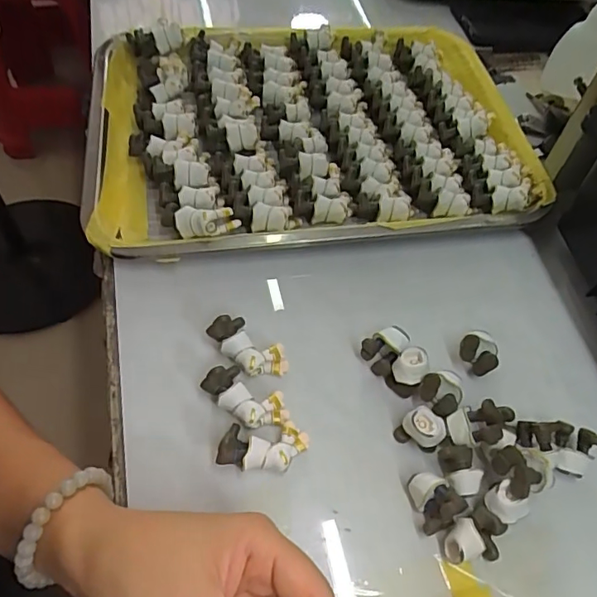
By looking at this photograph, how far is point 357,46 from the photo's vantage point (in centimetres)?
49.5

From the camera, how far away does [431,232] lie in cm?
37.9

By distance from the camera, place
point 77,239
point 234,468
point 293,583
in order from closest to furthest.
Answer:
point 293,583, point 234,468, point 77,239

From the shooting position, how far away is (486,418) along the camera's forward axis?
0.290m

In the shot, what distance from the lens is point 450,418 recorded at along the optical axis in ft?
0.966

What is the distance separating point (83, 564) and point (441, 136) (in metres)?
0.387

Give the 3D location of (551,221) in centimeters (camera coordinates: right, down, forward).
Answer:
(19.1, -5.8, 38.8)

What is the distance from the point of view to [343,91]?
0.456 m

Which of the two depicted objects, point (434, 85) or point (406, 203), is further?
point (434, 85)

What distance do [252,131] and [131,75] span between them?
0.484 feet

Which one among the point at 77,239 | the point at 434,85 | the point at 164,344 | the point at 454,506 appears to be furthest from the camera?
the point at 77,239

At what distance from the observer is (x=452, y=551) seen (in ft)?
0.857

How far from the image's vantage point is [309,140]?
41.6 centimetres

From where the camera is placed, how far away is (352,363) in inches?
13.06

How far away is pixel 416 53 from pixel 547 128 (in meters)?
0.140

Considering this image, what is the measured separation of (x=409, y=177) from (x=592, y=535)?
26.9 cm

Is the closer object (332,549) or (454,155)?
(332,549)

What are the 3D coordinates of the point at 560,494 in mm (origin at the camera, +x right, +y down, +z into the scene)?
(148, 111, 287)

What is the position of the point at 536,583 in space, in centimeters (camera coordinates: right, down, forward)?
(12.4, 14.9, 26.5)

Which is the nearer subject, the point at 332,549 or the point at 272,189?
the point at 332,549

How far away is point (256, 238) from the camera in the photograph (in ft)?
1.185

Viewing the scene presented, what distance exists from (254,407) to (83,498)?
0.315 feet

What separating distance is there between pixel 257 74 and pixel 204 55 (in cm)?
6.9
